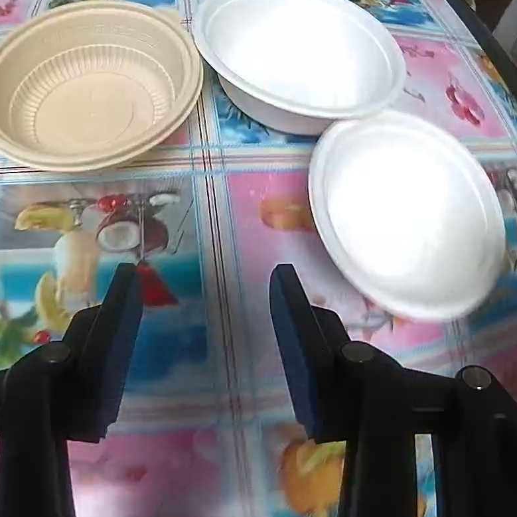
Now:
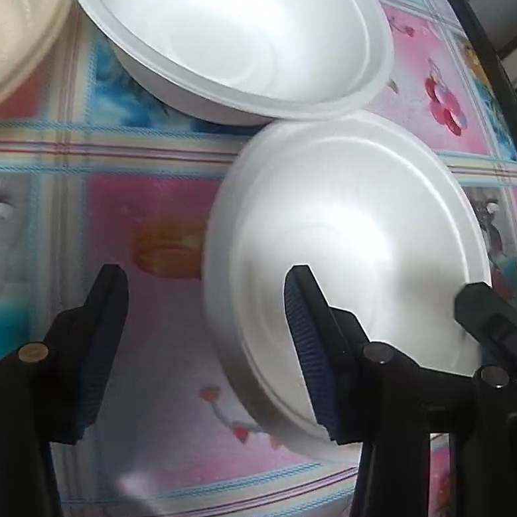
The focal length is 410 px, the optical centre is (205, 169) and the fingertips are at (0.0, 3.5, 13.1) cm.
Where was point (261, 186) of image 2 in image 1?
[333, 167]
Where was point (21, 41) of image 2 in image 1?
[172, 95]
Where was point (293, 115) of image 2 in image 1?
[343, 115]
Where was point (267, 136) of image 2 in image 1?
[328, 133]
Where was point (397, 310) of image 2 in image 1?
[444, 246]
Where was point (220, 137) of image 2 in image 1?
[305, 144]
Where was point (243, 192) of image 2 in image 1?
[323, 172]
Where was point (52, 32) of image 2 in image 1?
[199, 86]
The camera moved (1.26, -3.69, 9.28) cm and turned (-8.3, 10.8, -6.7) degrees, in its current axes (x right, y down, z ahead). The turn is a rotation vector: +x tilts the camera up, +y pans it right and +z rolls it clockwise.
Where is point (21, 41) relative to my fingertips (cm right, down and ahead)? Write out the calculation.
In image 1: (172, 95)
Lens distortion: too large to triangulate
Depth by eye ≈ 11.8 cm
Right of the camera ≈ -5.9 cm
Down from the camera ≈ -4.1 cm
Offset = (right, down, depth) - fingertips = (-5.9, -4.1, 11.8) - (0.0, 3.5, 13.1) = (-5.9, -7.6, -1.3) cm
Would the fingertips close on that exact spot? no
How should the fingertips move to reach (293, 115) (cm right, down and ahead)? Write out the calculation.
In image 1: (343, 115)
Lens distortion: small
Without the rotation = (343, 115) rotated by (8.3, -10.8, 6.7) degrees = (272, 69)
Disparity in y = 69 - 115 = -46 px
Pixels from centre = 69 - 169 = -100 px
Depth = (focal length * move down - pixels from centre * move ahead) / disparity = (410 * (-3.69) - (-100) * 9.28) / (-46) = (-1512.9 - (-928)) / (-46) = -584.9 / (-46) = 12.7 cm
Right of the camera = (x - centre x) * depth / focal length = (293 - 205) * 12.7 / 410 = 2.7 cm
Down from the camera = (y - centre y) * depth / focal length = (115 - 169) * 12.7 / 410 = -1.7 cm
Offset = (right, down, depth) - fingertips = (2.7, -1.7, 12.7) - (0.0, 3.5, 13.1) = (2.7, -5.2, -0.4) cm
Would the fingertips close on that exact spot? no
